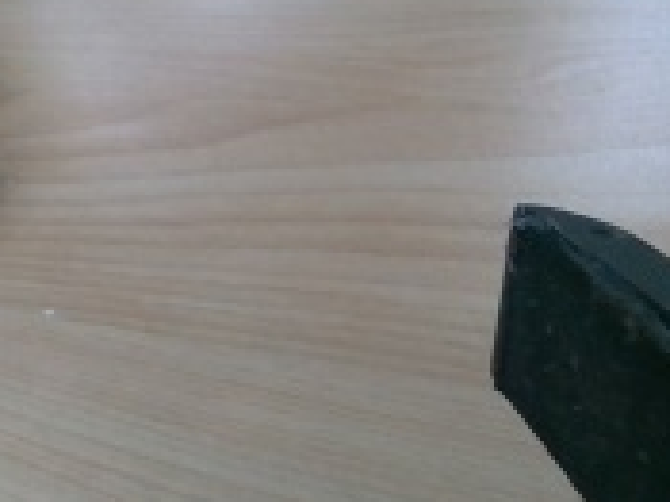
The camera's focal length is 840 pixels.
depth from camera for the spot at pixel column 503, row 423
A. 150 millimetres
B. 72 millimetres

A.

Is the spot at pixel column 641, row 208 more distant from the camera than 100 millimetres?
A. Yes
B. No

A.

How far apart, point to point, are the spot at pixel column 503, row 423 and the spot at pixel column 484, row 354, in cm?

1.5 centimetres.

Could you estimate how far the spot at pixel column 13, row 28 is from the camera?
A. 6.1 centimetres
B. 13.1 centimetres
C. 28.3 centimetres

C.

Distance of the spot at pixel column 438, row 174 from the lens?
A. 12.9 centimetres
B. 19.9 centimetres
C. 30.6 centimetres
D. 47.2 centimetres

B.

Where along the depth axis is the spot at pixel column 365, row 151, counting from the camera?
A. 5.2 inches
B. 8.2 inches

B.

